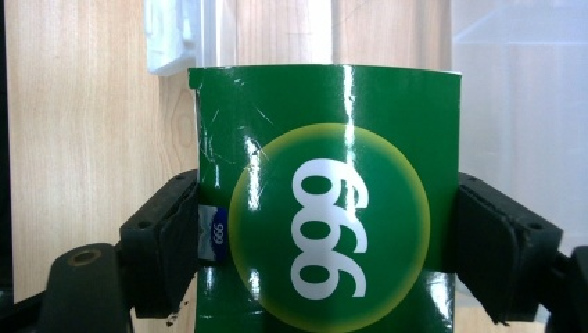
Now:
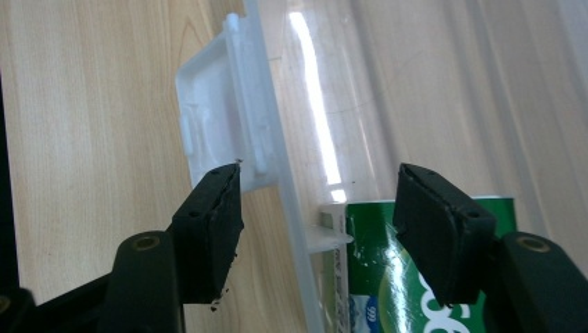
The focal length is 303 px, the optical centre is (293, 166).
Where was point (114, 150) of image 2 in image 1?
[97, 32]
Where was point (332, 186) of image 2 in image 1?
hidden
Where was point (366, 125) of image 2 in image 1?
[320, 51]
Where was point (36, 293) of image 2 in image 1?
[22, 138]
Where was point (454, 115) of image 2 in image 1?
[401, 57]
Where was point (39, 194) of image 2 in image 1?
[29, 58]
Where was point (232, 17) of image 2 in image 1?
out of view
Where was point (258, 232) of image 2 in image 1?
hidden
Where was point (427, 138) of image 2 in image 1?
hidden
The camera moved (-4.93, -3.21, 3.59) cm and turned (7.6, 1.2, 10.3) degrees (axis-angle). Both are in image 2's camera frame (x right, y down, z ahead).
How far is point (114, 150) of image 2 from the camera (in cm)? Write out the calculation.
Match in image 1: (97, 32)
Lens distortion: small
With the camera's turn undone = (97, 32) rotated by (-7.6, -1.2, -10.3) degrees = (79, 112)
Parallax in y = 112 - 150 = -38 px
Pixels from centre = 112 - 166 = -54 px
Depth = (focal length * move down - pixels from centre * move ahead) / parallax = (303 * (-3.21) - (-54) * 3.59) / (-38) = (-972.63 - (-193.86)) / (-38) = -778.77 / (-38) = 20.5 cm
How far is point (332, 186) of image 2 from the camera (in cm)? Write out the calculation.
Match in image 1: hidden, so can't triangulate
Depth by eye ~ 20.5 cm
